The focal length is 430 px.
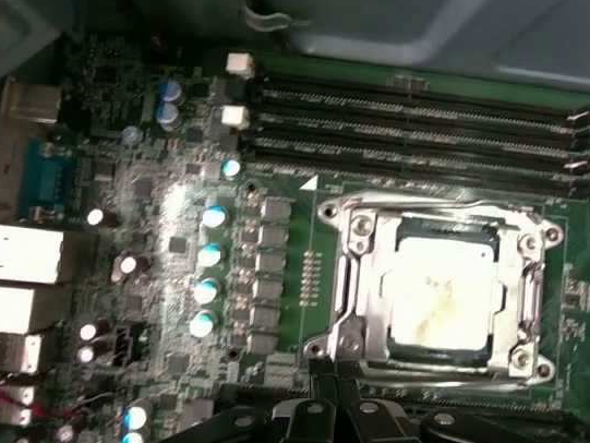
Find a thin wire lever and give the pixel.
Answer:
[437,207]

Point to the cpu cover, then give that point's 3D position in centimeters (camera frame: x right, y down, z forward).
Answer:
[353,272], at (2.3, 2.0, 16.9)

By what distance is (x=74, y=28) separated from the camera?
134 mm

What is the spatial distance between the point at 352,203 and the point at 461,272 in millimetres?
51

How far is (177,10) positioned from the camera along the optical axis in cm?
15.4

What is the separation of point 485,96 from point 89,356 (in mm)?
186

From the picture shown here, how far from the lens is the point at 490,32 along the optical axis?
5.74 inches

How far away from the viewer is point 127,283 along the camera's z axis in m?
0.171

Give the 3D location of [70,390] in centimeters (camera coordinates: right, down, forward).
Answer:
(-8.6, 6.4, 16.7)

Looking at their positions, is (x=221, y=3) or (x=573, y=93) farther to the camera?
(x=573, y=93)

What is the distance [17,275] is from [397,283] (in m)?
0.132

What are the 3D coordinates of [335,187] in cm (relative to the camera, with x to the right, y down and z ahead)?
(1.6, -1.4, 17.5)

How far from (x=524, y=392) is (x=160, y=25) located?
0.677ft

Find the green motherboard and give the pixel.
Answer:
[165, 218]

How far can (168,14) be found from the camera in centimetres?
15.7

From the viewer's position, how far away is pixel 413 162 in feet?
0.575

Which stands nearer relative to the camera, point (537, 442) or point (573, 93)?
point (537, 442)

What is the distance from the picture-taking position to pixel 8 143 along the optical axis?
0.148 metres

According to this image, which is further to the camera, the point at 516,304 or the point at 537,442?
the point at 516,304

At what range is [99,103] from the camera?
17.4cm
